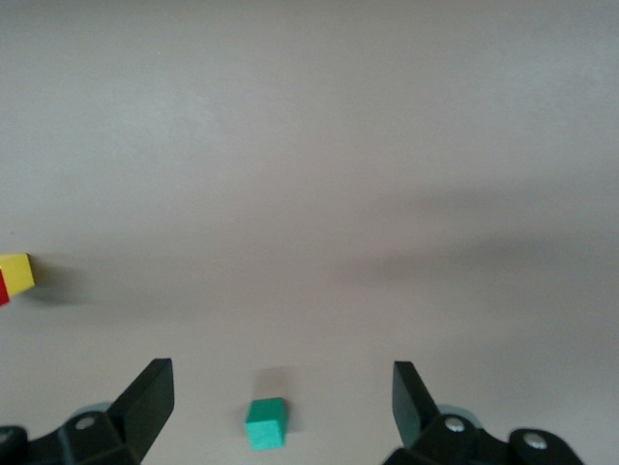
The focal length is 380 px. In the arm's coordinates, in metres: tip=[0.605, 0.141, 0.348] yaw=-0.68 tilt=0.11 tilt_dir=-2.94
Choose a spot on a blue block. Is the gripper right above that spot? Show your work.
Blue block: at (267, 418)
Where the gripper would land: (320, 225)
Error right in the image ~ -0.076 m
Error up in the image ~ -0.274 m
Image right, in the arm's axes = (cos(yaw), sin(yaw)) = (cos(-0.68), sin(-0.68)) = (0.778, -0.629)
Image up, in the arm's axes = (-sin(yaw), cos(yaw)) = (0.629, 0.778)
Move = error right * image right + error up * image up = -0.076 * (0.778, -0.629) + (-0.274) * (0.629, 0.778) = (-0.231, -0.165) m
New position = tip + move = (0.605, 0.141) + (-0.231, -0.165) = (0.374, -0.024) m
Length of the move = sqrt((-0.231)**2 + (-0.165)**2) = 0.284 m
Lined up (within 0.02 m)? 0.284 >= 0.02, so no
